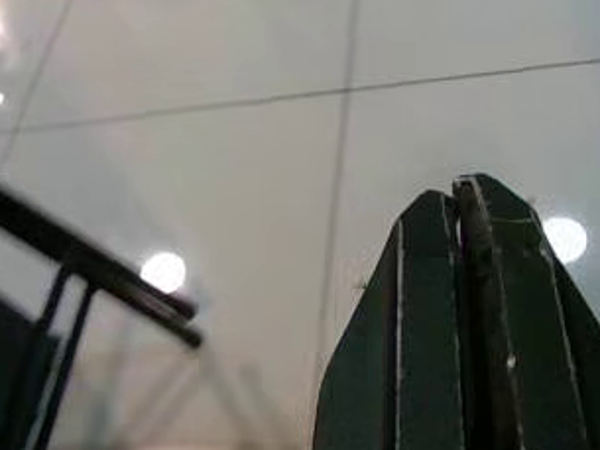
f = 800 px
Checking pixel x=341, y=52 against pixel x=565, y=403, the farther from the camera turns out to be pixel x=341, y=52.
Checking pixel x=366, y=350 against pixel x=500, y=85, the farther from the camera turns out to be pixel x=500, y=85.
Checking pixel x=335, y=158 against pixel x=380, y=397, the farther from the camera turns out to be pixel x=335, y=158.
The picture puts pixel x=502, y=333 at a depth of 7.3 cm.
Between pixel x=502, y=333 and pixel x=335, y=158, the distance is 98.2 cm.
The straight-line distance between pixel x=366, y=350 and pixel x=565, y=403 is 1.9 cm.
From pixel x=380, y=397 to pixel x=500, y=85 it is 101.0 cm.
